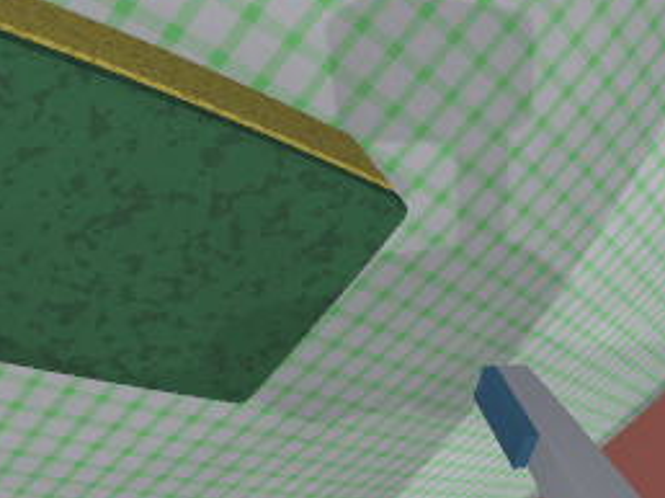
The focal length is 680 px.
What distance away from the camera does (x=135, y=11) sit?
12.7cm

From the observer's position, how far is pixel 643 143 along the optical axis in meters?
0.230

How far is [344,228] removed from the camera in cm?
14.7

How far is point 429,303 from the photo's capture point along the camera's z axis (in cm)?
23.6
